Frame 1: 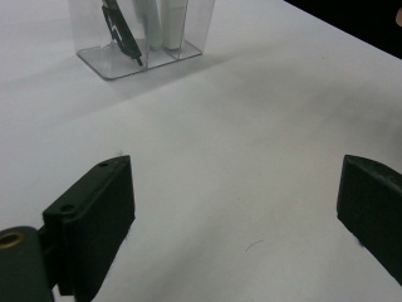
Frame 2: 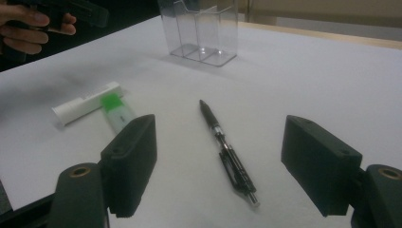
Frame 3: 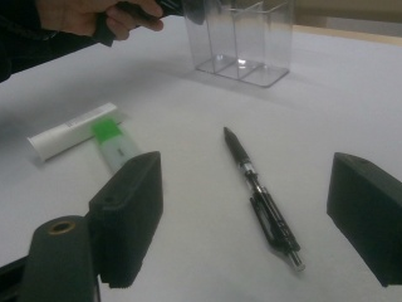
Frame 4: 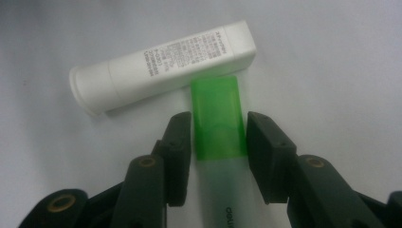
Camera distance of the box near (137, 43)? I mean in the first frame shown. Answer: 24.5 centimetres.
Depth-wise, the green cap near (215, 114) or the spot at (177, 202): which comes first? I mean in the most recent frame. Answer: The spot at (177, 202).
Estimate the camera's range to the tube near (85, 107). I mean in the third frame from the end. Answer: 27.2 centimetres.
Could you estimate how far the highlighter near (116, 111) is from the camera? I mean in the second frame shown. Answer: 25.3 centimetres.
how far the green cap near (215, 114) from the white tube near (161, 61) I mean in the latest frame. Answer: 3.6 centimetres.
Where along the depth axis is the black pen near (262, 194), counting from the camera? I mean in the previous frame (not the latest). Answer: 19.3 centimetres.
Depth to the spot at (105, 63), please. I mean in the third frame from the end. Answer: 40.6 centimetres.
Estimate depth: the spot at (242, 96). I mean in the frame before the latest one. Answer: 32.0 centimetres.
